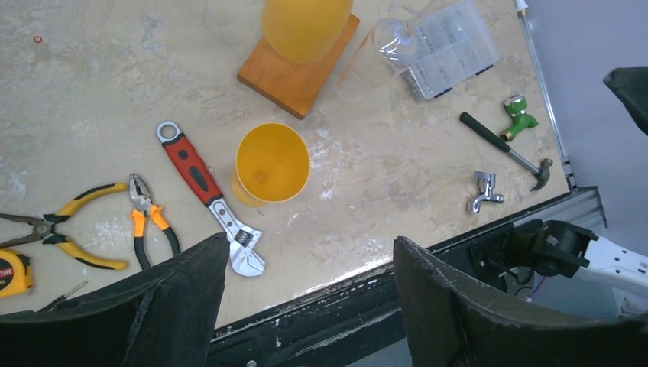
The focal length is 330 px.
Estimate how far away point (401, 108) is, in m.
0.606
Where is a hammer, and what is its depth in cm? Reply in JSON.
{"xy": [541, 172], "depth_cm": 69.3}
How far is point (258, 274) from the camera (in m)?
0.480
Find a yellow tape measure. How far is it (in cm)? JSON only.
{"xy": [17, 280], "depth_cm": 38.2}
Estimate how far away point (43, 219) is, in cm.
40.5
